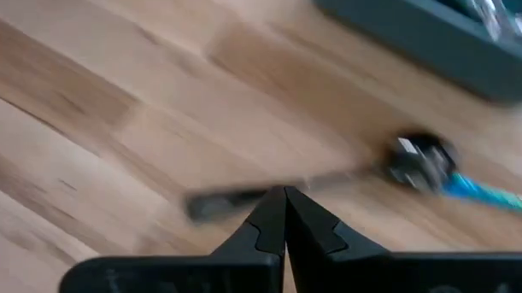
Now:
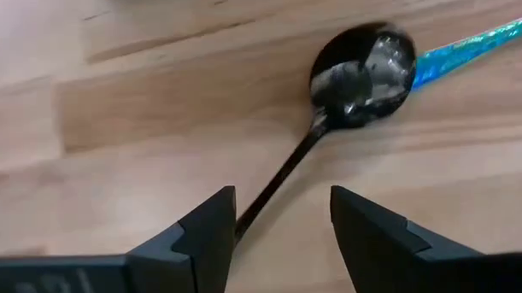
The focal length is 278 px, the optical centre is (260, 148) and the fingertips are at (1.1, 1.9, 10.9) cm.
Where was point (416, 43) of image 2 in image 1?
[460, 167]
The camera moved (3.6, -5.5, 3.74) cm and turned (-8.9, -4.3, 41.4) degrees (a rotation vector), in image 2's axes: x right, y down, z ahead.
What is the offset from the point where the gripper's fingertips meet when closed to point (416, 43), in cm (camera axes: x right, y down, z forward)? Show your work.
Same point in image 1: (460, 167)
Lens distortion: small
Corrected for the turn = (460, 167) rotated by (8.9, 4.3, -41.4) degrees = (444, -32)
Parallax in y = -32 - 43 = -75 px
Pixels from centre = -32 - 148 = -180 px
Depth = (focal length * move down - pixels from centre * move ahead) / parallax = (278 * (-5.5) - (-180) * 3.74) / (-75) = (-1529 - (-673.2)) / (-75) = -855.8 / (-75) = 11.4 cm
Right of the camera = (x - centre x) * depth / focal length = (416 - 260) * 11.4 / 278 = 6.4 cm
Down from the camera = (y - centre y) * depth / focal length = (43 - 148) * 11.4 / 278 = -4.3 cm
Offset = (right, down, depth) - fingertips = (6.4, -4.3, 11.4) - (1.1, 1.9, 10.9) = (5.3, -6.2, 0.5) cm
Between the fingers? no
